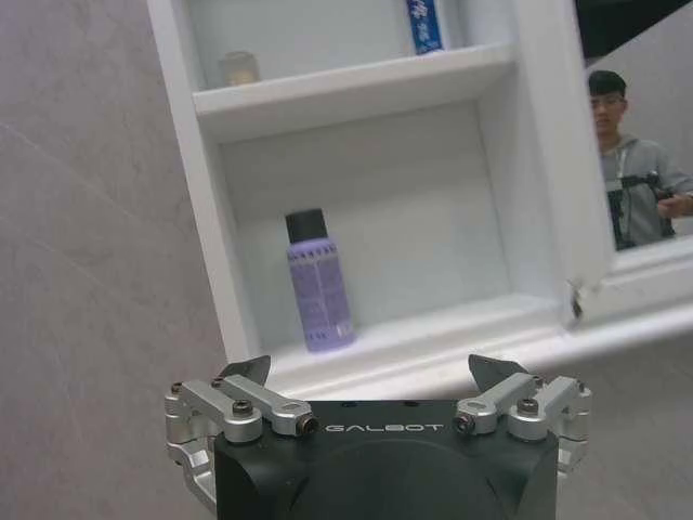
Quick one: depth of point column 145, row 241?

41.2 centimeters

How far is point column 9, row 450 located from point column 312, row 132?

42.0 centimeters

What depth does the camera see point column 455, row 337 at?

34.4 centimeters

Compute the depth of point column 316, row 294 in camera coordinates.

35.7 centimeters

